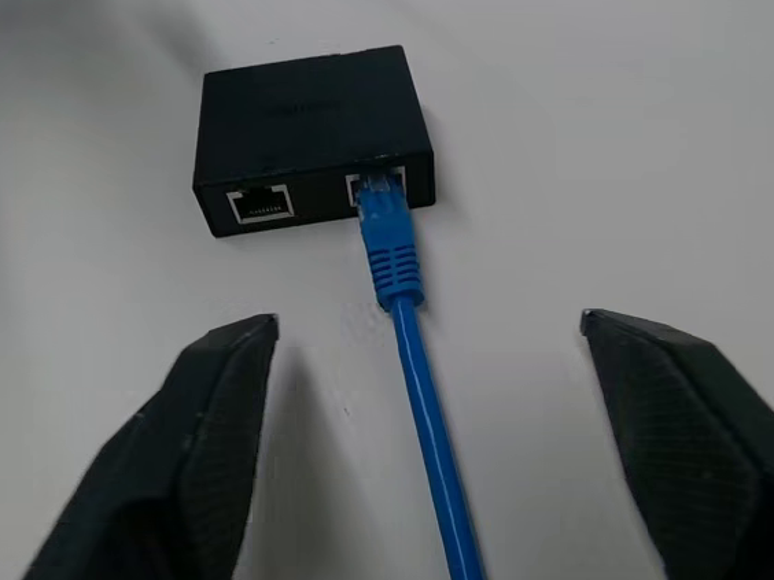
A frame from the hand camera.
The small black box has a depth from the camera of 13.4 cm.
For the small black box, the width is 5.6 cm.
